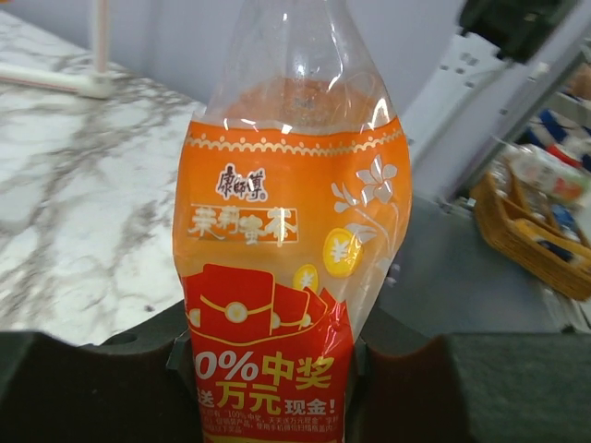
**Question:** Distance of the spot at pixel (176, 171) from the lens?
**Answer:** 56.0 cm

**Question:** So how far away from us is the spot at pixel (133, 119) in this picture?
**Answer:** 60.4 cm

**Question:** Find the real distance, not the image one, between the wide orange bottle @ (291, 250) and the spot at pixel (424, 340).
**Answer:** 3.3 cm

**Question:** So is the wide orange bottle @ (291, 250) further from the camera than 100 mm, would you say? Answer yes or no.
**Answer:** no

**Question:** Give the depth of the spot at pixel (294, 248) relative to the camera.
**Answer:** 7.1 cm

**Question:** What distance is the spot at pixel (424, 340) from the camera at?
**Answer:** 7.4 cm

